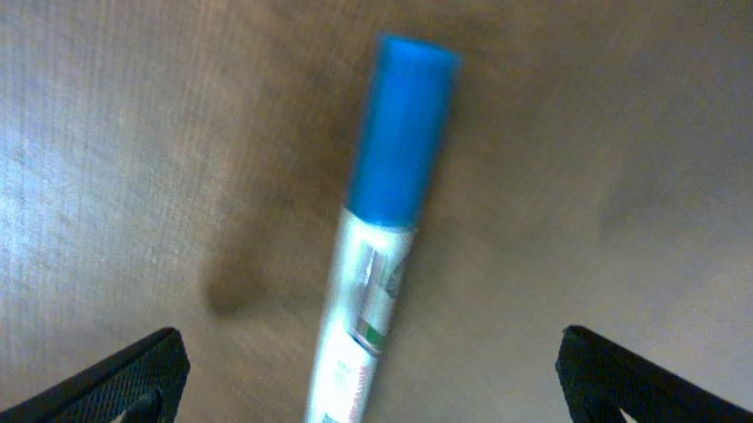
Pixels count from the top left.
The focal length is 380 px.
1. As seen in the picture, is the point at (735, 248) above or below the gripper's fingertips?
above
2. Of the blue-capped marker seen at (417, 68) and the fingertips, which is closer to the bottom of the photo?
the fingertips
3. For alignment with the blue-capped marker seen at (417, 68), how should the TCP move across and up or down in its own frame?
right: 0.9 cm / up: 6.5 cm
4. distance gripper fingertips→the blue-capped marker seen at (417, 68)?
6.6 cm
